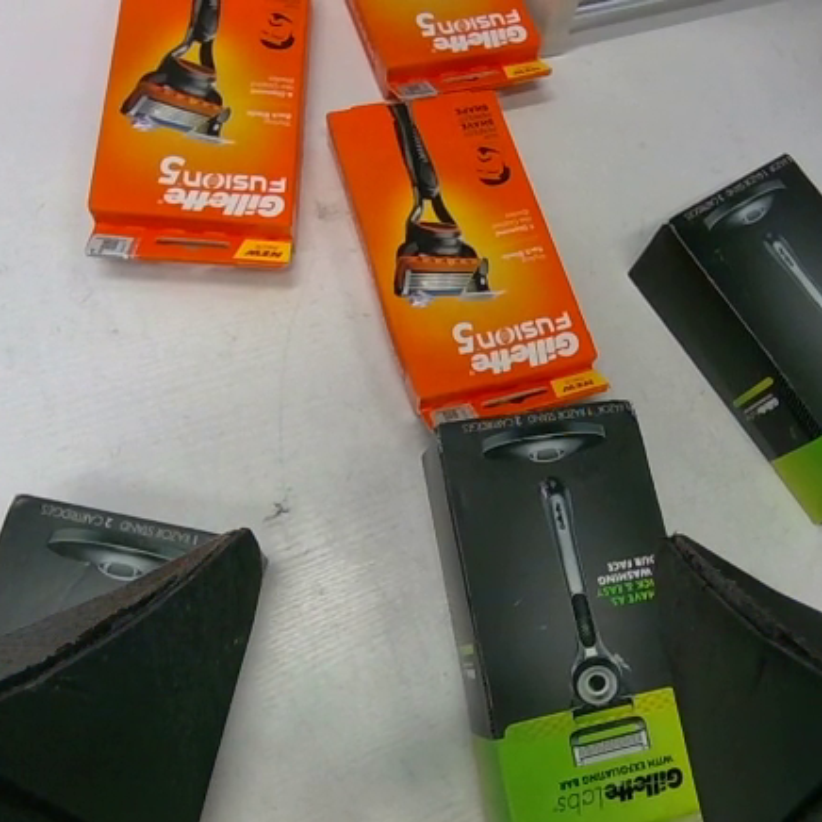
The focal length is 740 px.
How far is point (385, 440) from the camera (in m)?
0.382
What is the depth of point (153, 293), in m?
0.381
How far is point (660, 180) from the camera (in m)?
0.460
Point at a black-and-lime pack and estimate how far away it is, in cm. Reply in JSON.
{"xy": [813, 347], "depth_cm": 37.9}
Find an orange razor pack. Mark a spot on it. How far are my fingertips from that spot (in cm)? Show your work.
Where the fingertips would meet: pixel (459, 546), depth ≈ 14.9 cm
Orange razor pack: pixel (432, 48), depth ≈ 42.6 cm
Ahead = object depth - fingertip depth = 42.6 - 14.9 = 27.7 cm
Right of the fingertips ≈ -2.5 cm
Down from the fingertips ≈ -25.6 cm
Straight-line distance = sqrt(ahead^2 + right^2 + down^2) = sqrt(27.7^2 + (-2.5)^2 + (-25.6)^2) = 37.8 cm
